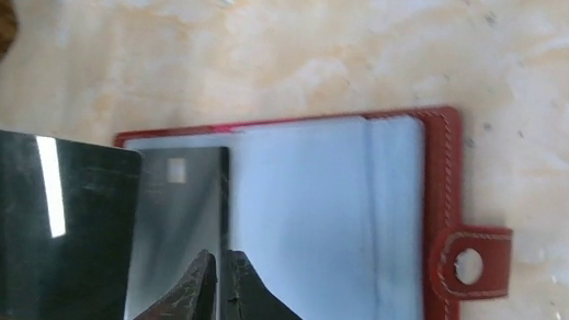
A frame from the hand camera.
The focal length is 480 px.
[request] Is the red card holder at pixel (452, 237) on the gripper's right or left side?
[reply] right
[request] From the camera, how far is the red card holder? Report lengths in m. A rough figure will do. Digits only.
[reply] 0.13
